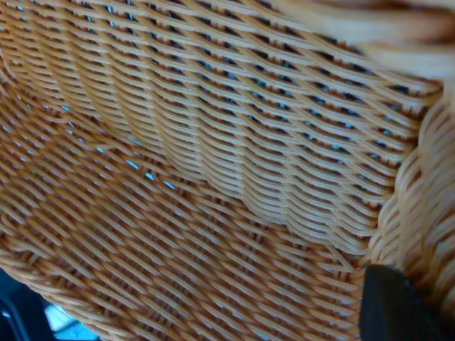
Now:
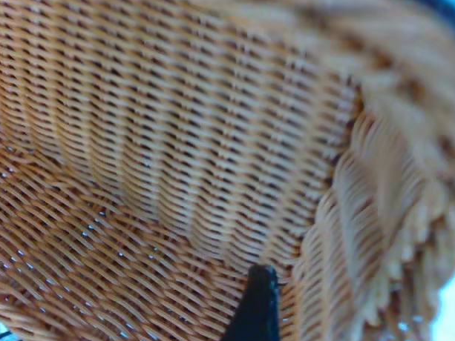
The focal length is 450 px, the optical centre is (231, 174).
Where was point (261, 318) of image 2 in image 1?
on the gripper
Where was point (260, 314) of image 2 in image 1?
on the gripper
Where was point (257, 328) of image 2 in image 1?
on the gripper
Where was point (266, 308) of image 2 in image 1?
on the gripper
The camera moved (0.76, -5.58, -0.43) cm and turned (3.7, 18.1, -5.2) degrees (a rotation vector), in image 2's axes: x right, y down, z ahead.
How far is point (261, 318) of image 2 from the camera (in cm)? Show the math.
In image 1: it moves with the camera, so can't triangulate
Depth by eye: about 9.7 cm
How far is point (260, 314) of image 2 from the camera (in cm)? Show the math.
In image 1: it moves with the camera, so can't triangulate
Depth by eye: about 9.8 cm
